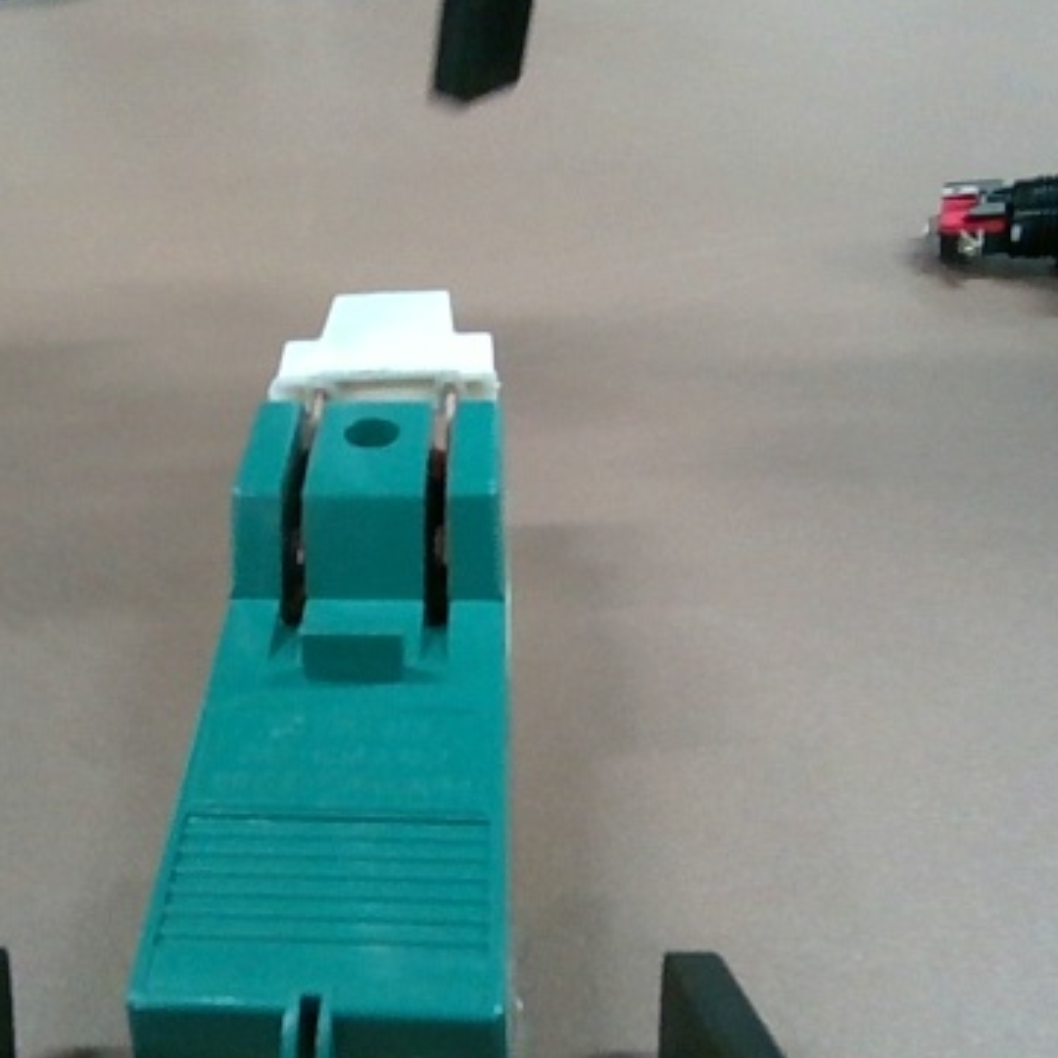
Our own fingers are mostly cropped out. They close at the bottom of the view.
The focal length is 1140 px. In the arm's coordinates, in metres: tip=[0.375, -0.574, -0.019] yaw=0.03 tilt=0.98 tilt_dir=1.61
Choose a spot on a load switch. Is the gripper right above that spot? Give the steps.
Load switch: pixel (342, 812)
Going straight down, the gripper lands at: (337, 1019)
Offset right in the image ≈ 0.004 m
Offset up in the image ≈ 0.005 m
Image right, in the arm's axes = (cos(yaw), sin(yaw)) = (cos(0.03), sin(0.03)) = (1.000, 0.030)
Image up, in the arm's axes = (-sin(yaw), cos(yaw)) = (-0.030, 1.000)
Move = offset right × image right + offset up × image up = 0.004 × (1.000, 0.030) + 0.005 × (-0.030, 1.000) = (0.004, 0.005) m
New position = tip + move = (0.375, -0.574) + (0.004, 0.005) = (0.379, -0.569) m
Distance to move = √(0.004² + 0.005²) = 0.006 m
Lined up (within 0.02 m)? 0.006 < 0.02, so yes
